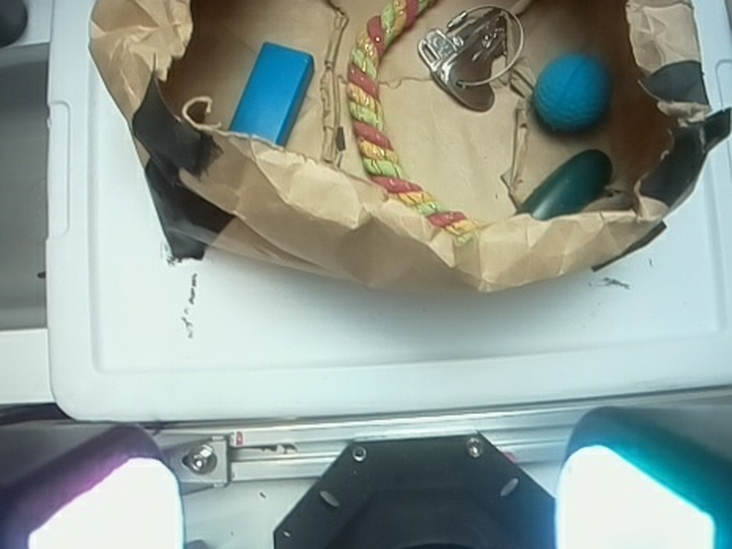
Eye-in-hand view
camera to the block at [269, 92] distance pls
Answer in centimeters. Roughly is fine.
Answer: Around 28 centimeters
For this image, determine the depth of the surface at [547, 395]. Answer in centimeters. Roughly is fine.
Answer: Around 28 centimeters
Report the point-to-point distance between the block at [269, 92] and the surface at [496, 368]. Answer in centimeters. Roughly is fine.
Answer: Around 19 centimeters
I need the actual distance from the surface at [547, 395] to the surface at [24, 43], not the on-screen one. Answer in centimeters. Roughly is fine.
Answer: Around 38 centimeters
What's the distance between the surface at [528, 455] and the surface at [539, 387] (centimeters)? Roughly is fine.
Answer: Around 4 centimeters
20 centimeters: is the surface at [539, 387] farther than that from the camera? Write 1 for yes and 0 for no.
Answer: 1
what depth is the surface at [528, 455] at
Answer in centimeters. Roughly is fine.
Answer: Around 28 centimeters
